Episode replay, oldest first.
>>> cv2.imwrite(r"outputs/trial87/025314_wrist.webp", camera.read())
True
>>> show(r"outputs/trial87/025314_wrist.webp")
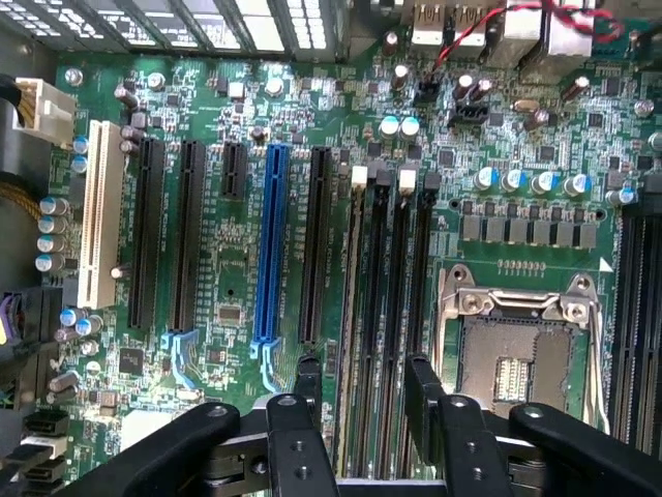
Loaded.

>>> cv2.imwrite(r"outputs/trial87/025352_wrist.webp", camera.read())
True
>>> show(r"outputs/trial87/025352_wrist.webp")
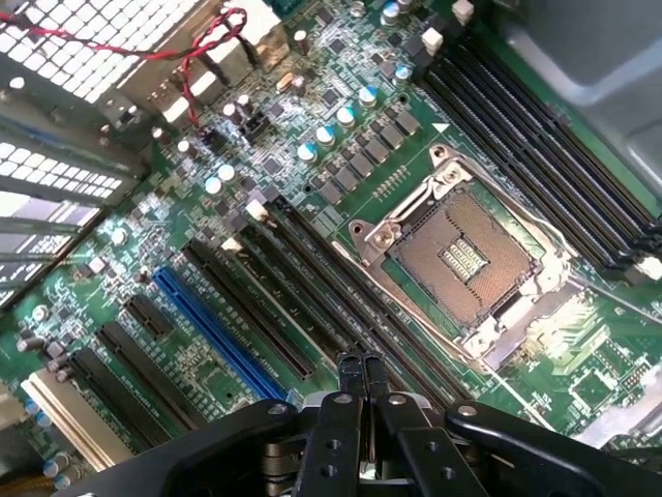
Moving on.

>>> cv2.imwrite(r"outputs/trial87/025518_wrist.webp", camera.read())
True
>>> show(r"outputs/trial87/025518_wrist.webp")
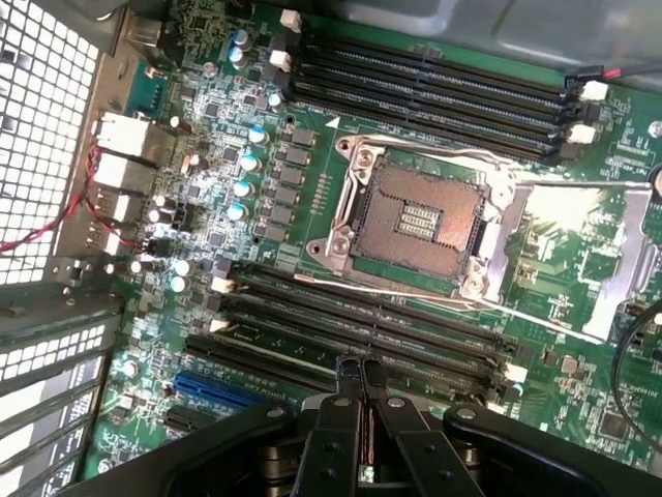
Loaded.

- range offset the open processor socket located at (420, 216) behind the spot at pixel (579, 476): 13.1 cm
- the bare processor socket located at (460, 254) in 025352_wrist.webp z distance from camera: 20.2 cm
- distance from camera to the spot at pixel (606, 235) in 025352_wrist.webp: 19.6 cm
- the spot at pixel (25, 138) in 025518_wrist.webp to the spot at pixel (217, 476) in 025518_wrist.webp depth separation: 7.4 cm
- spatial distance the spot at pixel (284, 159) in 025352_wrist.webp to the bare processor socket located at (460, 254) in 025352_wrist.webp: 10.0 cm
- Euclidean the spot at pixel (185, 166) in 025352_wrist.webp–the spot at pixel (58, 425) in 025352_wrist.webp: 14.1 cm
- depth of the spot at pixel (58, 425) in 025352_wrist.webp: 19.5 cm
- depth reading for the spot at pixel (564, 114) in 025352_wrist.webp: 20.1 cm
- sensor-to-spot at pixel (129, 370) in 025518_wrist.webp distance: 22.4 cm
